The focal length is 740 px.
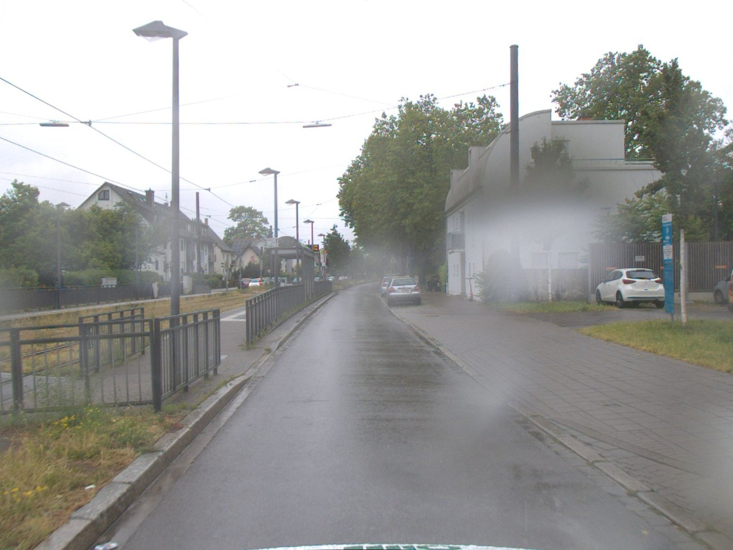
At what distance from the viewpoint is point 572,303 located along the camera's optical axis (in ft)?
98.1

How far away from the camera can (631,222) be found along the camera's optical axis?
104ft

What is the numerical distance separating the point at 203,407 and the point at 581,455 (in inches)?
154

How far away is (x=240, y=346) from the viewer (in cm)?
1556

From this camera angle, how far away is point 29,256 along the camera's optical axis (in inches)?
2352

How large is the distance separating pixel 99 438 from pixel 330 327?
14990 mm

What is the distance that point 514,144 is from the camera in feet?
109

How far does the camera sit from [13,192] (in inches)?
2514

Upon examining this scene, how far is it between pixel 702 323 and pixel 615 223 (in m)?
16.0

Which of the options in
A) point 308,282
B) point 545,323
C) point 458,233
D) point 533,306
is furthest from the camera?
point 458,233

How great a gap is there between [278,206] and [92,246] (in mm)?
41979

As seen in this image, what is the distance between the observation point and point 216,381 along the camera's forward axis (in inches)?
404

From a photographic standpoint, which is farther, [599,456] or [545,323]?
[545,323]

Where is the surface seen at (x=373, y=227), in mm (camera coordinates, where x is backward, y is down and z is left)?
(-62866, -3833, -615)

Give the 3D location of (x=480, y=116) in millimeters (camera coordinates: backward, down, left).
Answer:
(-65549, -13433, -10122)

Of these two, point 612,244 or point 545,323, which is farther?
point 612,244

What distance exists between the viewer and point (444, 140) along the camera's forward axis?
191 ft

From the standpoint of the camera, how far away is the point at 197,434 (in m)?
7.03

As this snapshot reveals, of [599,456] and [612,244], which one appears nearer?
[599,456]

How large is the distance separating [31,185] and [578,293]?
164 ft

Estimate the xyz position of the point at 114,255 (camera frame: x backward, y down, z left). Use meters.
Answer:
(-61.70, -1.55, 21.03)

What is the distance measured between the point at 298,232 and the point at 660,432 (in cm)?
2703

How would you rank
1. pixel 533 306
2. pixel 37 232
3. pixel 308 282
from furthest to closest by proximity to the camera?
pixel 37 232, pixel 308 282, pixel 533 306
